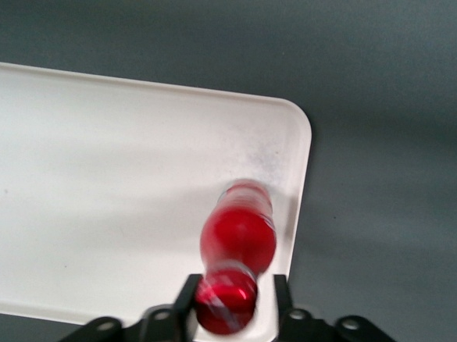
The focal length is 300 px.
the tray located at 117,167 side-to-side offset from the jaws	Left 12.9 cm
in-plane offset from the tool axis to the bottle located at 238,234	Right 0.2 cm, then up 2.3 cm
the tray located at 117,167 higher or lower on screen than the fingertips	Higher
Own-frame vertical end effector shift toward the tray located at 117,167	Up
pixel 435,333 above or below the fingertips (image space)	Below
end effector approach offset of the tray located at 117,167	16.0 cm
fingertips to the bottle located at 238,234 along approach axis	2.4 cm
